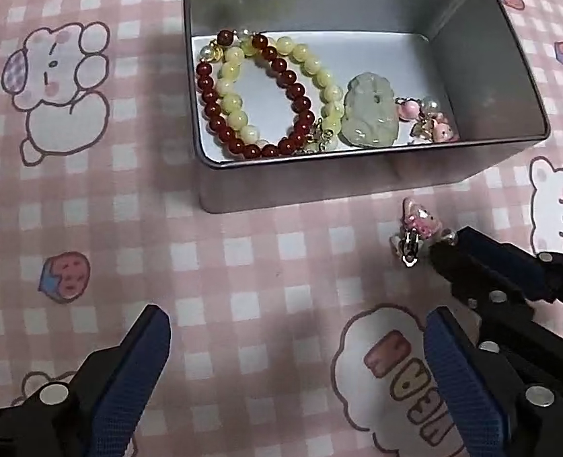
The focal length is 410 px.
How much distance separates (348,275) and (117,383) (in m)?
0.126

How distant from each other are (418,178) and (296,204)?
0.057 meters

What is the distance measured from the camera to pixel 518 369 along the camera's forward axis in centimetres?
11.6

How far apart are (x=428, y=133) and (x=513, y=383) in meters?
0.154

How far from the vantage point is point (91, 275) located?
168 millimetres

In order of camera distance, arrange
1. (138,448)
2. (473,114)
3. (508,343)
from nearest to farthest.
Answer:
(508,343), (138,448), (473,114)

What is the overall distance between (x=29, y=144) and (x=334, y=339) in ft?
0.564

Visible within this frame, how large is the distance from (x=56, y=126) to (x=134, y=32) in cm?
6.4

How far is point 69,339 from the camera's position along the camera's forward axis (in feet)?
0.529

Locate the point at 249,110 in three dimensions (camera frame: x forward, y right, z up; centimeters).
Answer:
(19.0, -1.5, 5.6)

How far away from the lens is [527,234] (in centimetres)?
21.0

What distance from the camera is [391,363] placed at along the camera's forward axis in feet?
0.605

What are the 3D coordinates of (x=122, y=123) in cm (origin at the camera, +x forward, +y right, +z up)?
(18.1, -7.6, 4.8)

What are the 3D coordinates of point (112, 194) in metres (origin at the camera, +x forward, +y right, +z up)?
(0.175, -0.076, 0.015)

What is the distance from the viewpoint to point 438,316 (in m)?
0.106

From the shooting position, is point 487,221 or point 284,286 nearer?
point 284,286

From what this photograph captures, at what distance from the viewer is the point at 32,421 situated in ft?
0.214

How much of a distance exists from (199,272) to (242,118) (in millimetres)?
71

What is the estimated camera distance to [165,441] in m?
0.161

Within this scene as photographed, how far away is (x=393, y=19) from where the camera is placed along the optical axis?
0.200 metres

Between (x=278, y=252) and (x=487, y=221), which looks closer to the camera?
(x=278, y=252)

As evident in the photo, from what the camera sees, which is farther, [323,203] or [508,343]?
[323,203]

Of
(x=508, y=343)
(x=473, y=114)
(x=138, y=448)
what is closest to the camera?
(x=508, y=343)
